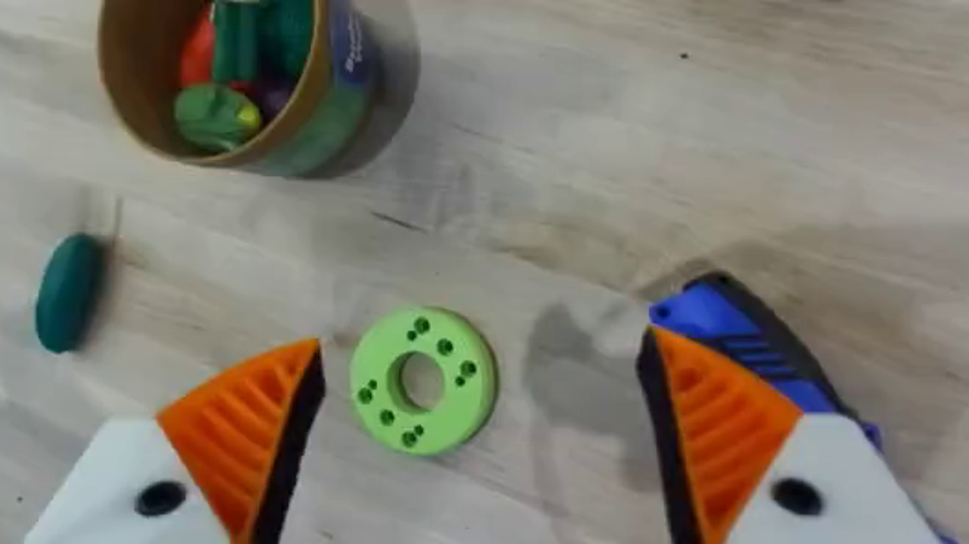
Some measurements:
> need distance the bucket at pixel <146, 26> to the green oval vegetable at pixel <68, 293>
Estimated: 0.199 m.
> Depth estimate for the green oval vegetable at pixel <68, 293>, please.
That's 0.476 m.
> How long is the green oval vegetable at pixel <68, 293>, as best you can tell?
Roughly 0.089 m at its longest.
